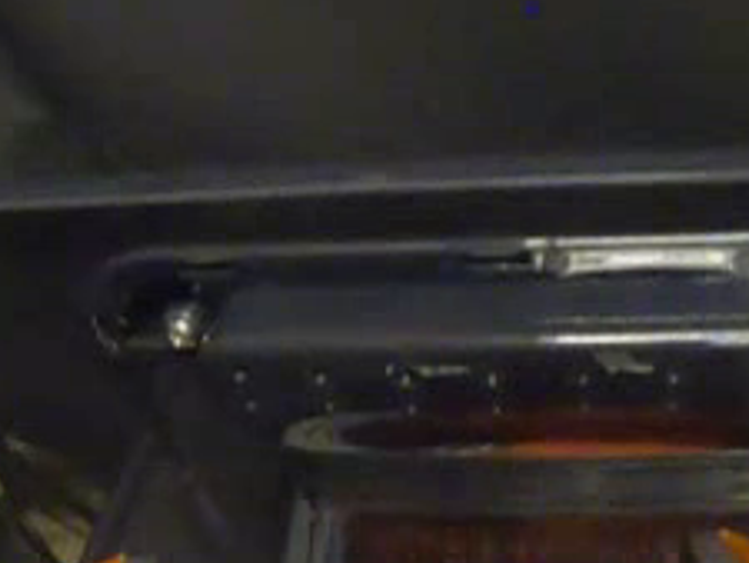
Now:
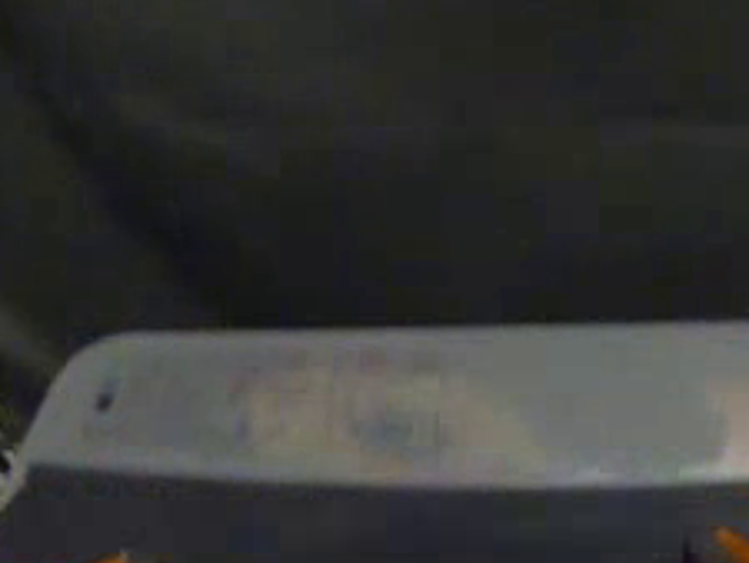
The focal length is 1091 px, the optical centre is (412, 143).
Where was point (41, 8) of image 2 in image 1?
[94, 81]
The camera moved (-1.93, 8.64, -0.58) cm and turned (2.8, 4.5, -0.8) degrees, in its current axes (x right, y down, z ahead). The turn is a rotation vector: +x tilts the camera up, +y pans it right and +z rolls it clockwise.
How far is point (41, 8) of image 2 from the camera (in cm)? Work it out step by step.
Same point in image 1: (94, 81)
Lens distortion: too large to triangulate
Estimated depth ≈ 69.1 cm
